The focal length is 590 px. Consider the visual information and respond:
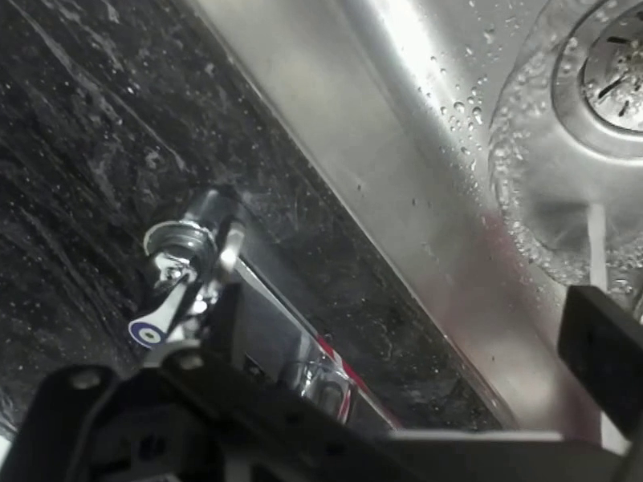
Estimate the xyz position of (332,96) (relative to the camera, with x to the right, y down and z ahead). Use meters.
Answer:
(0.005, -0.068, 0.276)

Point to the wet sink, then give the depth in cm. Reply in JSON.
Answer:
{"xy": [347, 102], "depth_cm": 28.7}

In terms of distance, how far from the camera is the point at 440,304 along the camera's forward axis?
30.7 cm

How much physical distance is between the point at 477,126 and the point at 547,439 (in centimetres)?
28.5

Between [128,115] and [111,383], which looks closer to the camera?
[111,383]

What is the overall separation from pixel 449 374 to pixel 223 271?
0.456ft

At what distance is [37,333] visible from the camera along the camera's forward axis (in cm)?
25.8

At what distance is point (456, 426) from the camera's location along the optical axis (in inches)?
13.66

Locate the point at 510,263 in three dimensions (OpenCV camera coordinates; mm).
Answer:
(129, 15, 410)

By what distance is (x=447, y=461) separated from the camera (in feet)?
0.302

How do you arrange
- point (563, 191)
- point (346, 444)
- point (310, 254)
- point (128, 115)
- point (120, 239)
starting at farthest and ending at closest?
1. point (563, 191)
2. point (120, 239)
3. point (310, 254)
4. point (128, 115)
5. point (346, 444)

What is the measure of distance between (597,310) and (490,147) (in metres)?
0.236

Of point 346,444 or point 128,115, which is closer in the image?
point 346,444

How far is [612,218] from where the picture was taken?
389 millimetres

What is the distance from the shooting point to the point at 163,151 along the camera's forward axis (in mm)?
248

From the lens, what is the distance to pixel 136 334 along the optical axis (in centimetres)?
23.0

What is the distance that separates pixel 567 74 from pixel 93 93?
9.92 inches

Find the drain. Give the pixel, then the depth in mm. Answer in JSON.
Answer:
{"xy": [642, 65], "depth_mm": 322}

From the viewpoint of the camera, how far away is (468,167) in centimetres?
37.2
